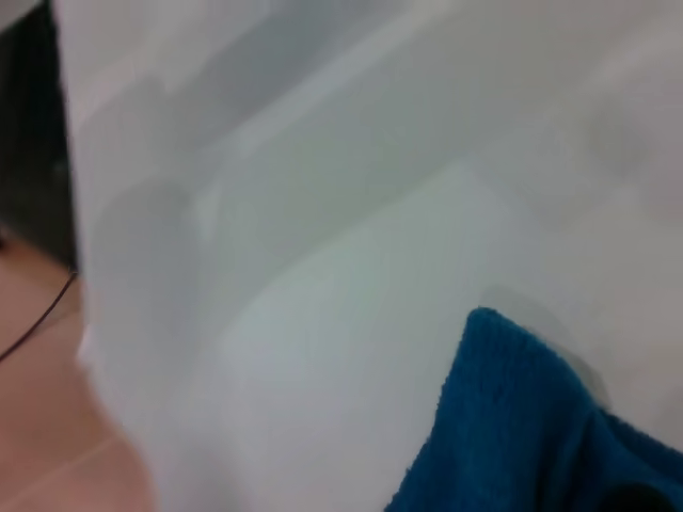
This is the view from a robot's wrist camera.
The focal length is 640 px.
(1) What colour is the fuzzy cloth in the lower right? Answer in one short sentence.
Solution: The cloth is blue.
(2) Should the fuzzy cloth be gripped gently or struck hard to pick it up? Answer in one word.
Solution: Gently
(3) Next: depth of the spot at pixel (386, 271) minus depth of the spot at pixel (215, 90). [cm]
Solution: -6.3
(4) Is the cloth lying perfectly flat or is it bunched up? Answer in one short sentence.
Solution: The cloth is bunched up.
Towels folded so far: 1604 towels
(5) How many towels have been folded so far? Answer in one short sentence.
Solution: So far, 1604 towels have been folded.
